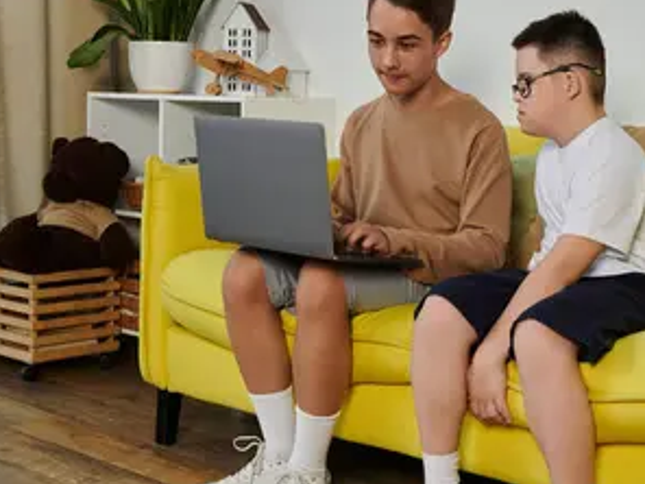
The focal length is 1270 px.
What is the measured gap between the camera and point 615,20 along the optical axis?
105 inches

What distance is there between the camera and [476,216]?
222cm

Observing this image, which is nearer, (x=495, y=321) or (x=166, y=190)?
(x=495, y=321)

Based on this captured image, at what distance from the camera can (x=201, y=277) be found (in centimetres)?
244

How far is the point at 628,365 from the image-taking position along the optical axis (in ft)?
5.82

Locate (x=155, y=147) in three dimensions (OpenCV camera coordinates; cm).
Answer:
(-48, -28, 372)

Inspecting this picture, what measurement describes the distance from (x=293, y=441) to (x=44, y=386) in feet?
3.66

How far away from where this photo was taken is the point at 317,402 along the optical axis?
215 cm

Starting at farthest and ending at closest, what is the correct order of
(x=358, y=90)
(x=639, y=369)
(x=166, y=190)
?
(x=358, y=90) → (x=166, y=190) → (x=639, y=369)

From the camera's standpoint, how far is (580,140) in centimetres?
198

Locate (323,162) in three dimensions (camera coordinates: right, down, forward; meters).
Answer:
(0.00, -0.12, 1.95)

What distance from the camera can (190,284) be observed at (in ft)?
8.05

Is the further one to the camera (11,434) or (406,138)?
(11,434)

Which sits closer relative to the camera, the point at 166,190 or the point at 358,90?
the point at 166,190

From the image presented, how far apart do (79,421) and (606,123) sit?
56.2 inches

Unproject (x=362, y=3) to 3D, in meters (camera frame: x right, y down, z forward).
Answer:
(0.10, -0.60, 3.21)

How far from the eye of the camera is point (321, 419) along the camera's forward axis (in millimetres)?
2162

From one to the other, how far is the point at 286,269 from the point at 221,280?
0.18 m

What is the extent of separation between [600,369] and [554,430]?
108 millimetres

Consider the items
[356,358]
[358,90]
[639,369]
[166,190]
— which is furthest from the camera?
[358,90]

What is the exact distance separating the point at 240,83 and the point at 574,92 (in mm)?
1485

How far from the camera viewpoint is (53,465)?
2506mm

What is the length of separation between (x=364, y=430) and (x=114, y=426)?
2.61 feet
